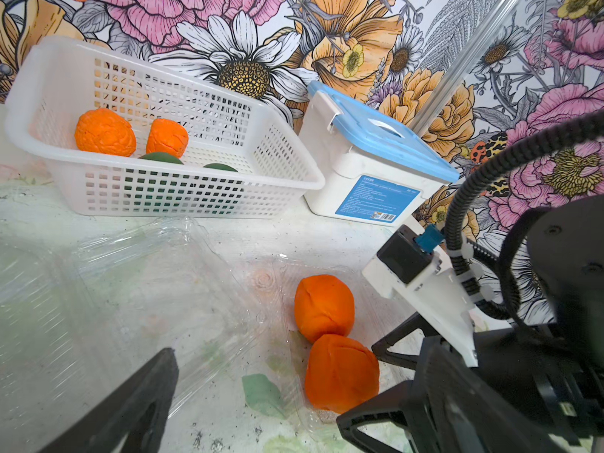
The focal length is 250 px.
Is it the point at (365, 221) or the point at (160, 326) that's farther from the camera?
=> The point at (365, 221) is the farther one.
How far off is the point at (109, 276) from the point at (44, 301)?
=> It comes to 4.8 centimetres.
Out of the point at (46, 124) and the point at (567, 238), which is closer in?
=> The point at (567, 238) is the nearer one.
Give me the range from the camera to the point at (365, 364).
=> The depth is 25.7 centimetres.
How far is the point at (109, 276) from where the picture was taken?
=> Around 26.3 centimetres.
